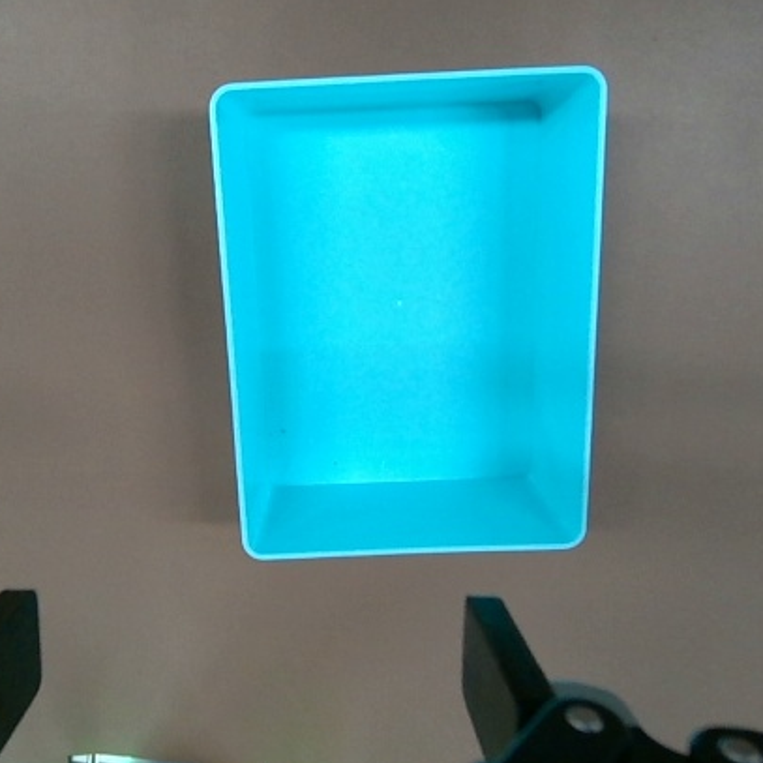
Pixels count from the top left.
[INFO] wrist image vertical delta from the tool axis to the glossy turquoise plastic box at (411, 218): up: 11.0 cm
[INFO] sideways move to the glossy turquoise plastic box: right: 9.5 cm
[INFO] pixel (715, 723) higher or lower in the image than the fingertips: lower
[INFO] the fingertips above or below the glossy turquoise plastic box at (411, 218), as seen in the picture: below
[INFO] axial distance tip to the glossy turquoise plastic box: 40.6 cm
